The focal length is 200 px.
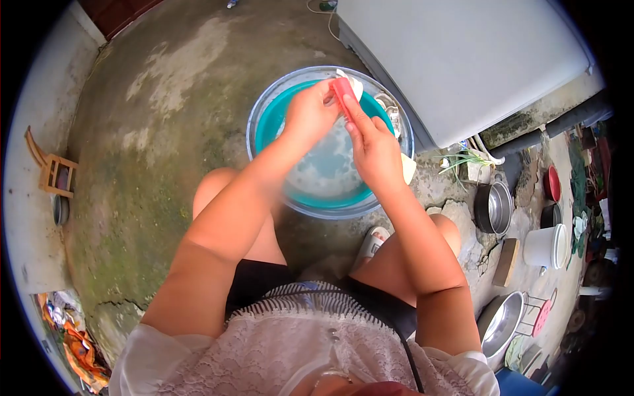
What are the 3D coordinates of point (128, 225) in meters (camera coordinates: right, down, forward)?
(-0.969, 0.157, 0.724)

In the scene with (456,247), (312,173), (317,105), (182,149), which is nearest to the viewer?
(317,105)

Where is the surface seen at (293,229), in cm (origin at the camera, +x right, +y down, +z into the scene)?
(-7.7, 12.9, 77.6)

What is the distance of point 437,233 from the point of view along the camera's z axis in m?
0.291

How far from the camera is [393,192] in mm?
287

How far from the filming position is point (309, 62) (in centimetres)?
91.1

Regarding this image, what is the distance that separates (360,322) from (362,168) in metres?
0.226

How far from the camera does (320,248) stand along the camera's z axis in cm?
77.0

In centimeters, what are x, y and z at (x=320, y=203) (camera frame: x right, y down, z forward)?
(1.8, 2.0, 55.4)

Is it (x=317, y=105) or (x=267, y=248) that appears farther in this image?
(x=267, y=248)

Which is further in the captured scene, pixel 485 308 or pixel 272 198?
pixel 485 308

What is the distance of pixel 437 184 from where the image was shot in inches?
34.09

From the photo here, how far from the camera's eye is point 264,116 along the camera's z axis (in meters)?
0.473

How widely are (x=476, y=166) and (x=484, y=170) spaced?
2.92 inches

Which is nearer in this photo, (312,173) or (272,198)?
(272,198)

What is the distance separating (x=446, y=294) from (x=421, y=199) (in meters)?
0.663

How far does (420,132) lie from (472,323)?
2.620 ft

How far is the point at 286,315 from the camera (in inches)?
9.10

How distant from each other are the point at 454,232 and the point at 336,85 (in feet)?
1.229

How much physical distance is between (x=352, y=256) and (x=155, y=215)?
2.990 ft

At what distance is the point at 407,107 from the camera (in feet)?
2.507

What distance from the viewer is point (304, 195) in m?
0.544

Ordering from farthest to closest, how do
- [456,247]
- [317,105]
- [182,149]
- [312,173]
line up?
[182,149] > [312,173] > [456,247] > [317,105]
